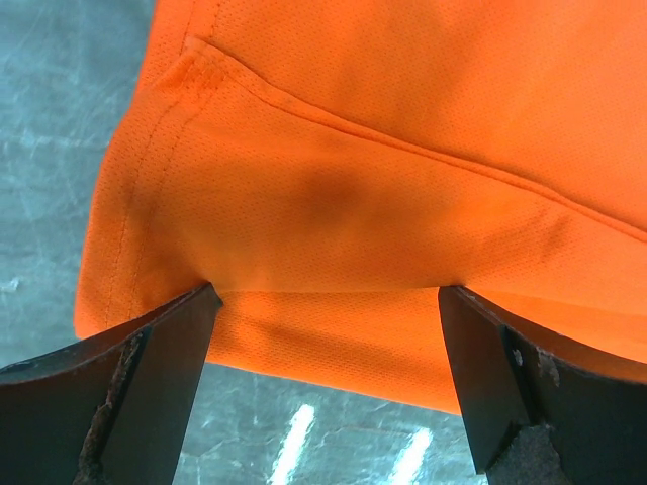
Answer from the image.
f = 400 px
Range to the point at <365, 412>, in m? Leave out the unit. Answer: 0.180
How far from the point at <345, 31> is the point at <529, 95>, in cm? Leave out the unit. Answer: 6.7
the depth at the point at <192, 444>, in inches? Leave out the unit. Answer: 6.9
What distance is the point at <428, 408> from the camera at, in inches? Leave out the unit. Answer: 7.2
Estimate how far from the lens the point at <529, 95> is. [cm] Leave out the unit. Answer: 13.5
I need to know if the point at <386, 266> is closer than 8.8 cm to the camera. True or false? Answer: False.
